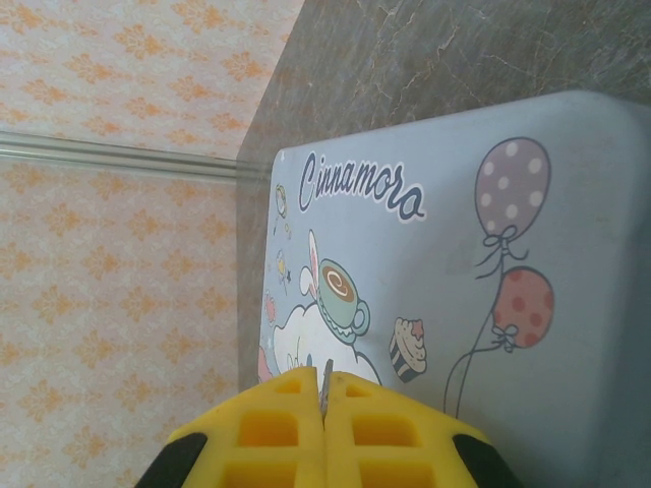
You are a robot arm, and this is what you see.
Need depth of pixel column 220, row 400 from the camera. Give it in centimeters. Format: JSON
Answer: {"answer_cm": 68.4}
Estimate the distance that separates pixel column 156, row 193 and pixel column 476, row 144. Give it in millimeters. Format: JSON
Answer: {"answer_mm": 740}
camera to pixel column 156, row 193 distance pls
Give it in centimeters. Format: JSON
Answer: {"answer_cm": 73.4}
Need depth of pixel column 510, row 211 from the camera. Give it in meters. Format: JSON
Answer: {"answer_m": 0.080}
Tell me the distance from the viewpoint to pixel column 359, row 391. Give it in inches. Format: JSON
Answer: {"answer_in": 3.2}
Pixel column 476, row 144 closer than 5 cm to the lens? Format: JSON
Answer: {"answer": false}
